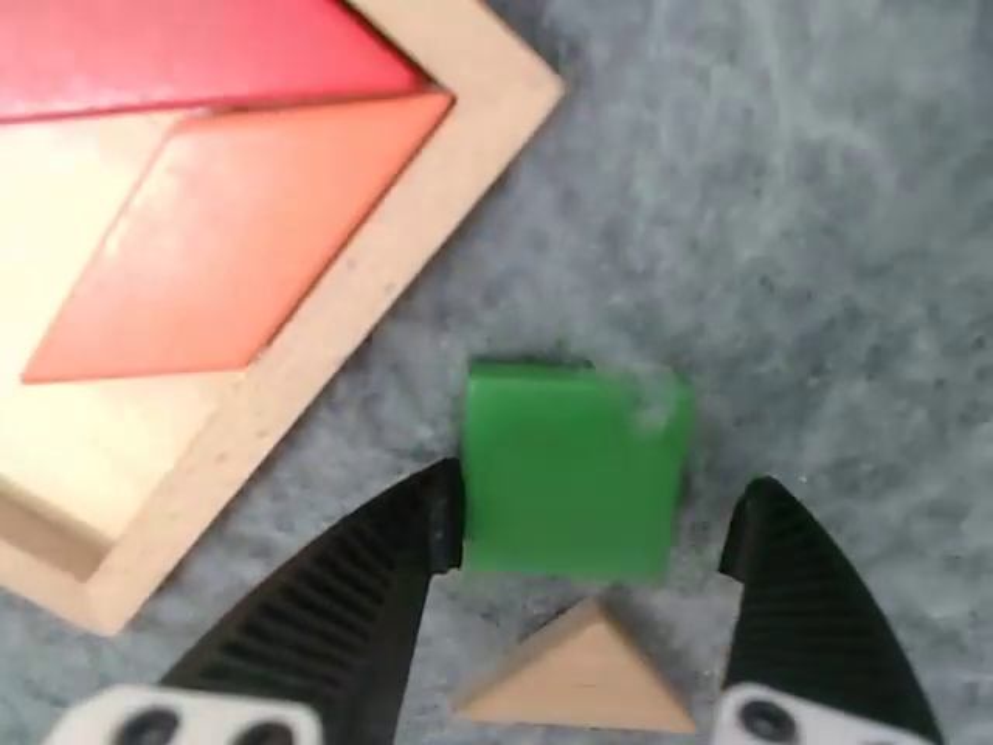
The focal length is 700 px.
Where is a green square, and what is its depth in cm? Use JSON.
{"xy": [573, 469], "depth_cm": 11.4}
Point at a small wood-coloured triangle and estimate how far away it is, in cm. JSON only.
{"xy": [576, 675], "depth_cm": 13.1}
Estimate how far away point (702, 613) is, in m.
0.136
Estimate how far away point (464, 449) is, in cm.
11.4
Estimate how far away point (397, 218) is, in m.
0.096
